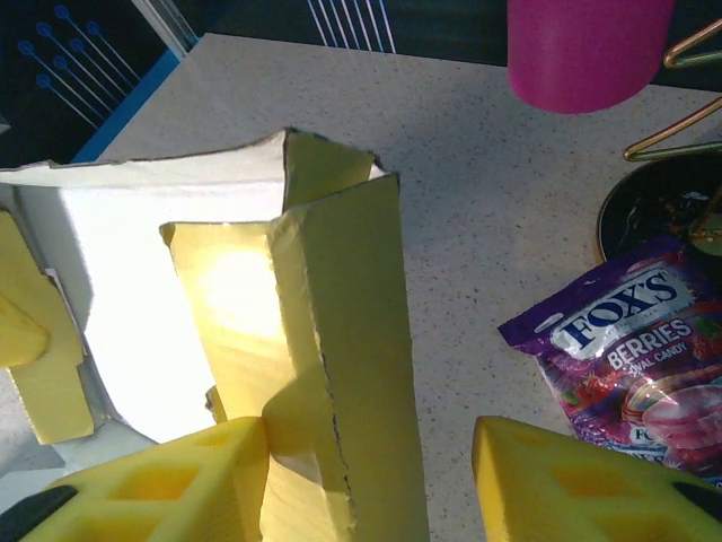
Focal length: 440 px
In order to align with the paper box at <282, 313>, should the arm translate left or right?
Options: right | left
left
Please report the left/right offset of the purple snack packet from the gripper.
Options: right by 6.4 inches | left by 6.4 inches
right by 6.4 inches
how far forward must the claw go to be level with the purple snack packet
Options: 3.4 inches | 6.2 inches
6.2 inches
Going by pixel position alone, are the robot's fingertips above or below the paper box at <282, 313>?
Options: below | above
below
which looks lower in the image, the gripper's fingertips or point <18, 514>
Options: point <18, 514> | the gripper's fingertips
point <18, 514>
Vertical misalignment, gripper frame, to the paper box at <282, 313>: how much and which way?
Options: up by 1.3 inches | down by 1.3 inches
up by 1.3 inches
